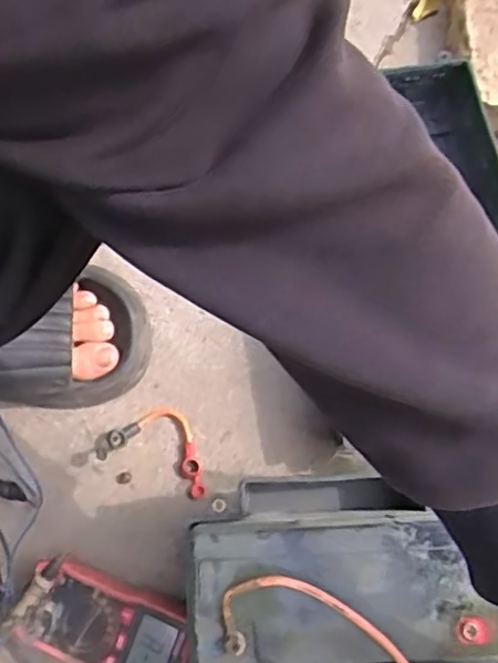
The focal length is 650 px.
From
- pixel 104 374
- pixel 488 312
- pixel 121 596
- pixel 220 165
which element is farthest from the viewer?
pixel 104 374

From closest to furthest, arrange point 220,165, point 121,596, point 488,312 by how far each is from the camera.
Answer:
point 220,165, point 488,312, point 121,596

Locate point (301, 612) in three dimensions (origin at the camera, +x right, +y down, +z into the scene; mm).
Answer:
(29, 154, 373)

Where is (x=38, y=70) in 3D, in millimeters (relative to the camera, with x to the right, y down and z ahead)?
(-50, -62, 150)

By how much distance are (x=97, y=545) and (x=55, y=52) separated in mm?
472

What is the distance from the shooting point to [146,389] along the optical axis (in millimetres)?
572

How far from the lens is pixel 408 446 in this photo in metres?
0.222

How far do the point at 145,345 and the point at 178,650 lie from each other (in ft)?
0.764

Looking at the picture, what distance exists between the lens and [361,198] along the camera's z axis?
0.184m

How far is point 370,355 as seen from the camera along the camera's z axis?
198 millimetres

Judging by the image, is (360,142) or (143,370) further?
(143,370)

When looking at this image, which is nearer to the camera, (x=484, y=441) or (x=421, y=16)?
(x=484, y=441)

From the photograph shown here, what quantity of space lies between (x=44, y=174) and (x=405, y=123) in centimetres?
10.5

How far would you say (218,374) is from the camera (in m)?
0.580

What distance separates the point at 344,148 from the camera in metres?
0.179

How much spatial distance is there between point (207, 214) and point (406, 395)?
81mm

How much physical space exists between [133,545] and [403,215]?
436 millimetres

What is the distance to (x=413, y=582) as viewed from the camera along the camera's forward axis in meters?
0.375

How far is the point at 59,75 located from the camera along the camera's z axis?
0.151 metres

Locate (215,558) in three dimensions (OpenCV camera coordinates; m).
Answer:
(-0.019, 0.128, 0.381)

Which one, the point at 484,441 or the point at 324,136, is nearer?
the point at 324,136

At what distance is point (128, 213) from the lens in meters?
0.183

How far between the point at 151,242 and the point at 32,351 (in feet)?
1.195
